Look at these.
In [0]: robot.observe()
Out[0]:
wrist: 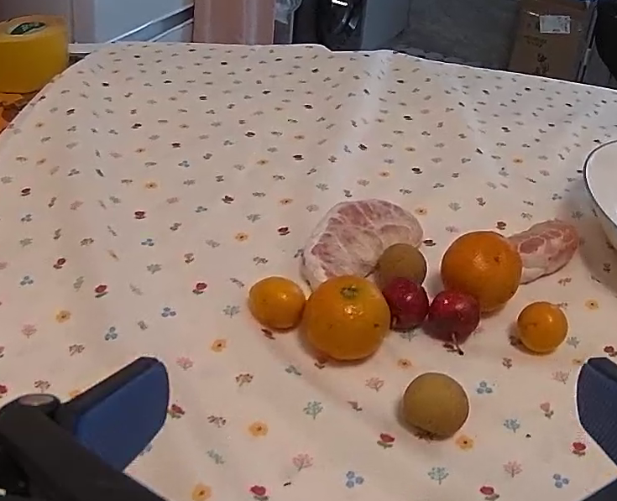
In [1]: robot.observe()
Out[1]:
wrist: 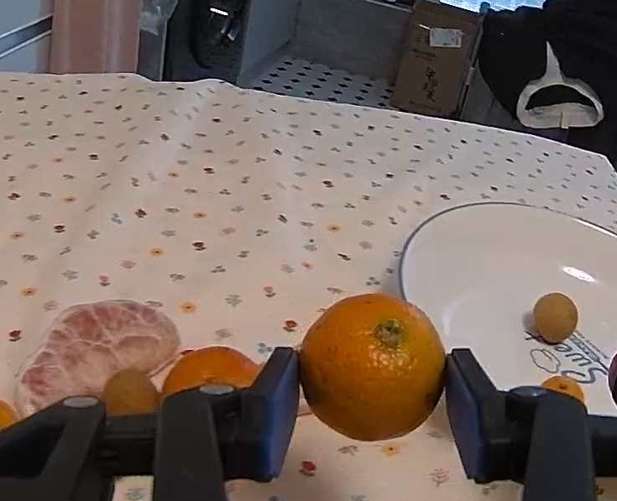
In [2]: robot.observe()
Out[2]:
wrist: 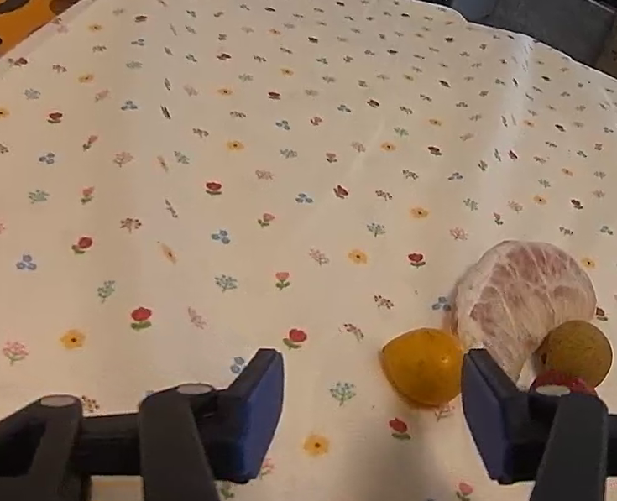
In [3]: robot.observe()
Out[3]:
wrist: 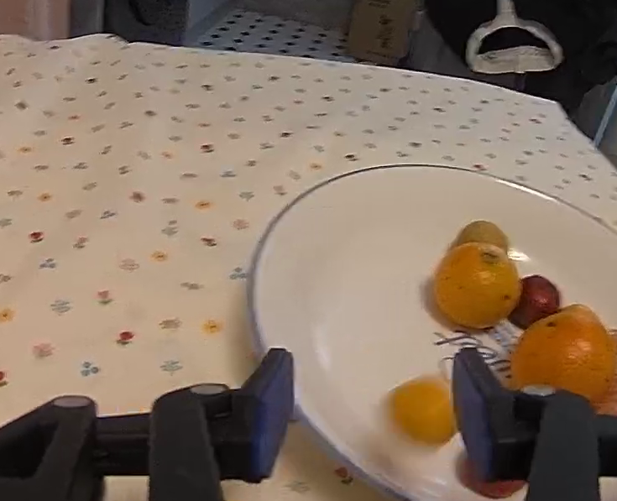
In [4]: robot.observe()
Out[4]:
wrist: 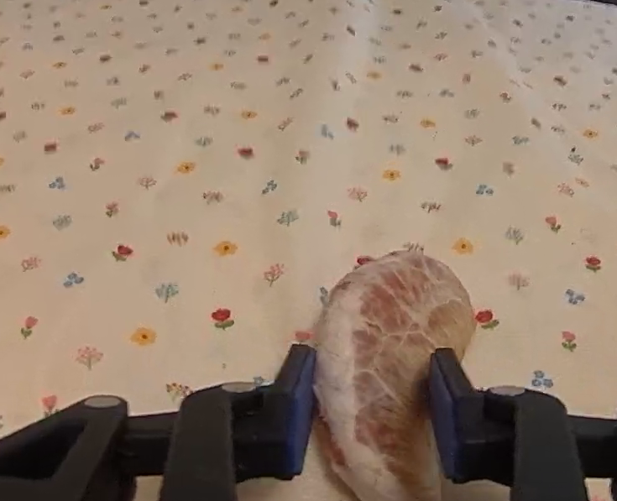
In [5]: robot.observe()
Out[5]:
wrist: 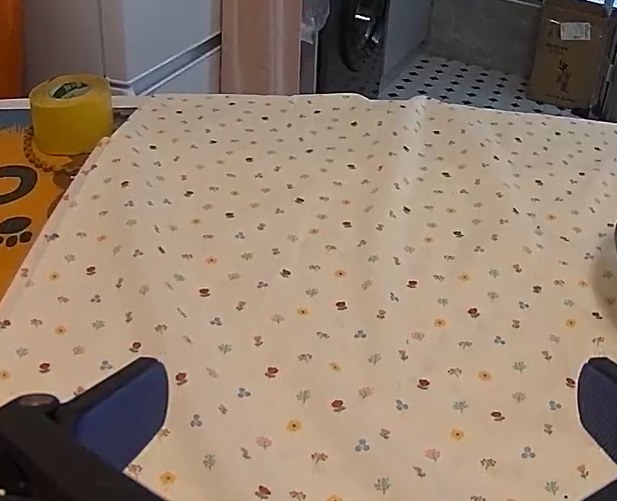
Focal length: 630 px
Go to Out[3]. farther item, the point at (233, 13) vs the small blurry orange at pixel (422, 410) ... The point at (233, 13)
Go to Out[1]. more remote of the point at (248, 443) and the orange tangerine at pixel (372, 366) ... The orange tangerine at pixel (372, 366)
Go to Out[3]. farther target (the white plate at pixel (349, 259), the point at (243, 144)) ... The point at (243, 144)
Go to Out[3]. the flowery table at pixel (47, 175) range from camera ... 0.32m
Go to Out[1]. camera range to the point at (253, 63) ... 2.43m
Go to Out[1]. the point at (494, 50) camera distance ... 1.19m
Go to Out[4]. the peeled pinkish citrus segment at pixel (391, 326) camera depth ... 0.16m
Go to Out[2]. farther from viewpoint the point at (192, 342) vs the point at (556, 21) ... The point at (556, 21)
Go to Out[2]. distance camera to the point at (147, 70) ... 0.28m
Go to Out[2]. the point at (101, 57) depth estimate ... 0.29m
